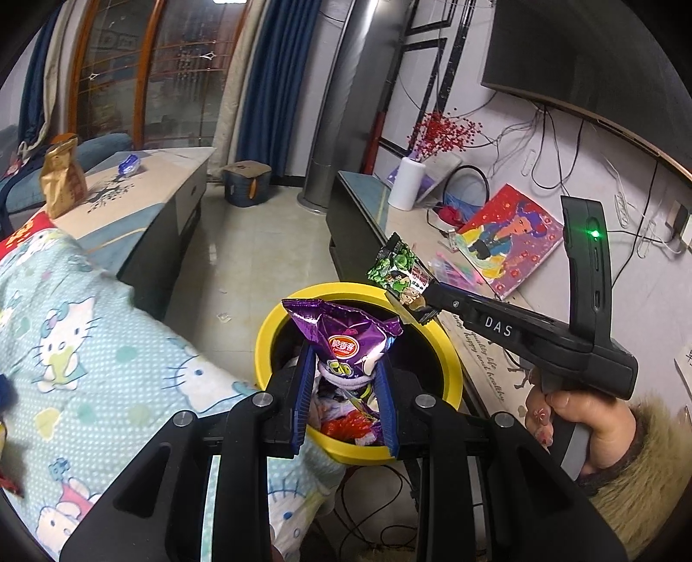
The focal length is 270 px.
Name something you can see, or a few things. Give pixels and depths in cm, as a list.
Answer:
- yellow-rimmed bin [450,368]: 32.9 cm
- purple snack wrapper [344,335]: 11.9 cm

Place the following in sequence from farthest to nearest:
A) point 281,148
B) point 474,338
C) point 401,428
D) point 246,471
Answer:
1. point 281,148
2. point 474,338
3. point 401,428
4. point 246,471

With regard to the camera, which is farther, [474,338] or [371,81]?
[371,81]

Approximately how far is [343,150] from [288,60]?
30.90 inches

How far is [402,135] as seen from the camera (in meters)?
1.39

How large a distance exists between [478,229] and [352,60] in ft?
4.22

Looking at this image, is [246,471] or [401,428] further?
[401,428]

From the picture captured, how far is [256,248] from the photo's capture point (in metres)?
1.30

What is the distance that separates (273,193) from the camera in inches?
73.36

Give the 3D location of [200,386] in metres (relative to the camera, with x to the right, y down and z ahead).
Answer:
(-0.117, 0.084, 0.183)

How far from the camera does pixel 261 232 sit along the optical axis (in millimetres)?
1432

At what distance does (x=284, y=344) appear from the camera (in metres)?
0.35

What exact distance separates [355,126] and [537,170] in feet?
4.00

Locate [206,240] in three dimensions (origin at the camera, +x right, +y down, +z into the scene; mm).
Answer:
(-726, -232, 1257)

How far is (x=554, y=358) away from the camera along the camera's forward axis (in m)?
0.10

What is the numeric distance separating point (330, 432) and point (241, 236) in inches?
47.42

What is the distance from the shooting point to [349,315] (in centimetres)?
12.3

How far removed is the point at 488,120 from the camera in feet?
2.52
